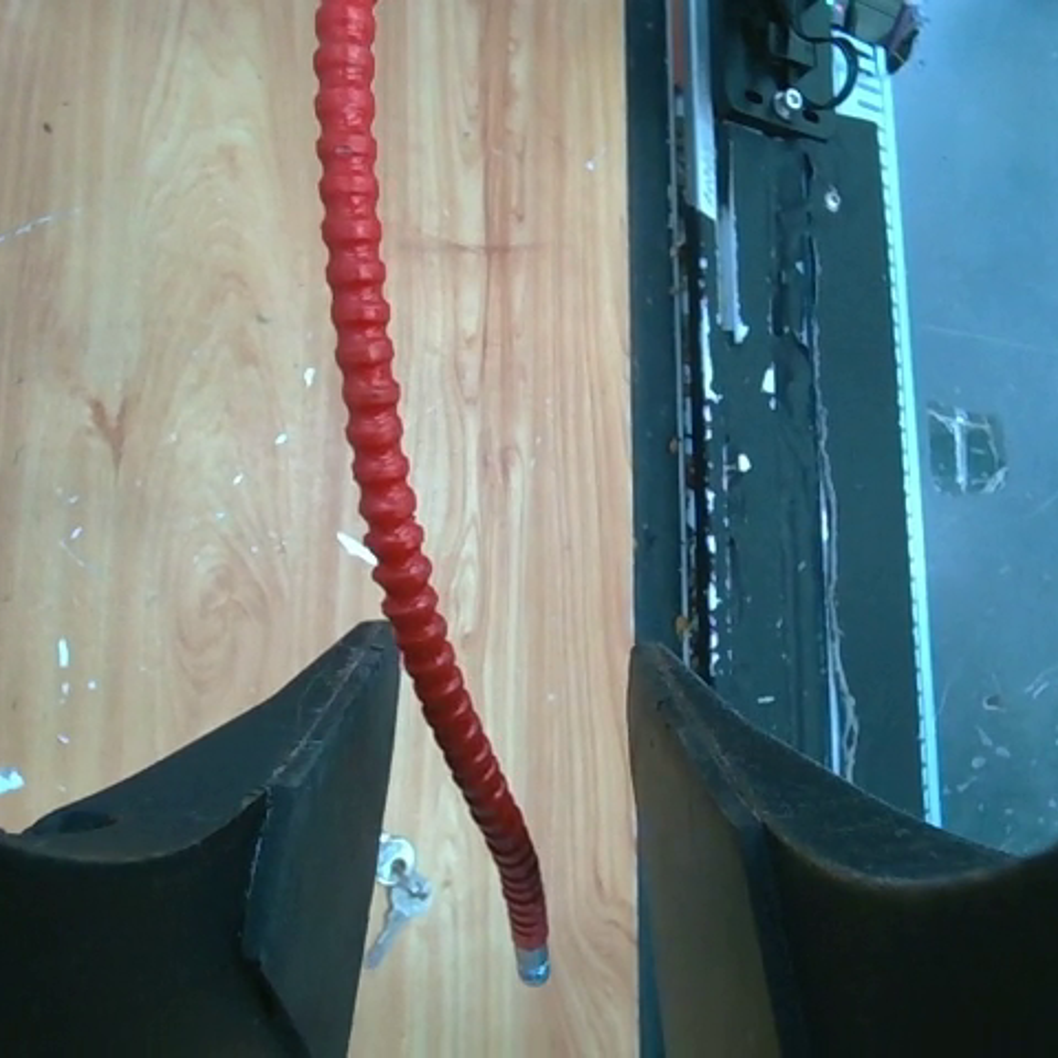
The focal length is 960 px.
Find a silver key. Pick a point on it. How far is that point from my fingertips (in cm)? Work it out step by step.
Where the fingertips would meet: at (510, 657), depth ≈ 14.9 cm
Silver key: at (411, 893), depth ≈ 33.3 cm
Forward = object depth - fingertip depth = 33.3 - 14.9 = 18.4 cm
Right of the fingertips ≈ -3.6 cm
Down from the fingertips ≈ 10.6 cm
Straight-line distance = √(forward² + right² + down²) = √(18.4² + (-3.6)² + 10.6²) = 21.5 cm
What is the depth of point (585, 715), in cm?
37.5
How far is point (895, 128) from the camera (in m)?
0.51
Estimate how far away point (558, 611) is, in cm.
37.7
